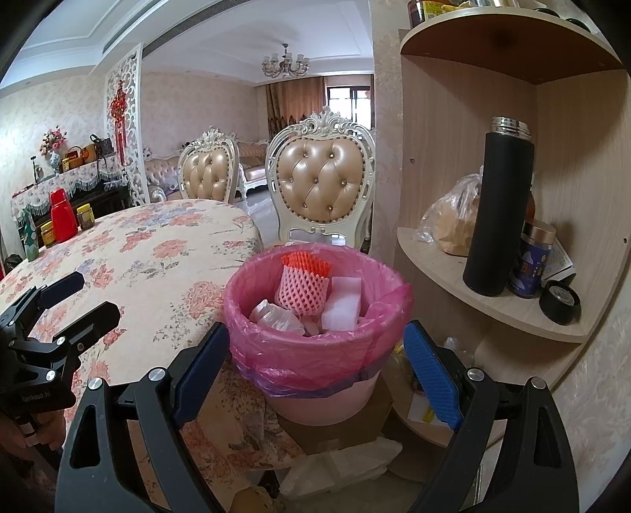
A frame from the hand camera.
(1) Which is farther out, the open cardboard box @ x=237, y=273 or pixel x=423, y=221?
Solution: No open cardboard box in view
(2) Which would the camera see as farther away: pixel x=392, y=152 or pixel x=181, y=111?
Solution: Pixel x=181, y=111
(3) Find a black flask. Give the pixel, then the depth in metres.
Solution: x=499, y=213, 0.22 meters
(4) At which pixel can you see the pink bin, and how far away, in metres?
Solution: x=315, y=355, 0.22 meters
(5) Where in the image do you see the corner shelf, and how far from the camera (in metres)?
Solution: x=507, y=311, 0.22 meters
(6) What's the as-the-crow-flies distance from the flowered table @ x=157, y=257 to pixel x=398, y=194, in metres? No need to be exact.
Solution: 0.52 meters
